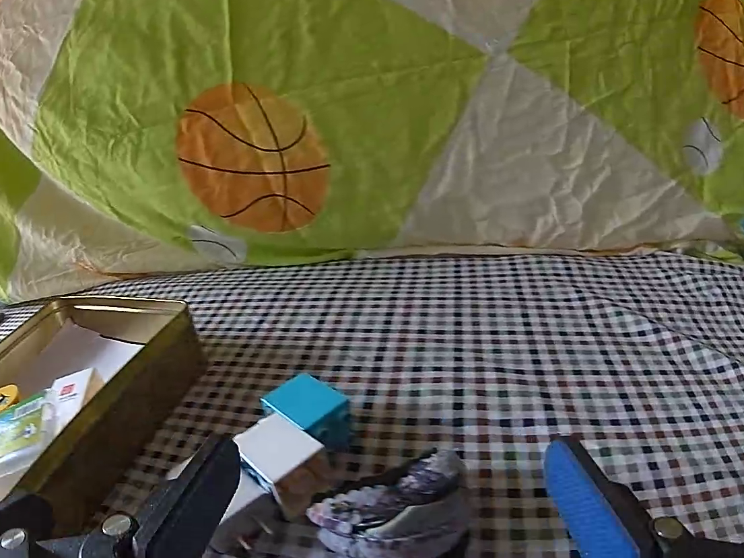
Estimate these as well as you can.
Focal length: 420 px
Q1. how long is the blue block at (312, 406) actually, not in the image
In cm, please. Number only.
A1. 4.6

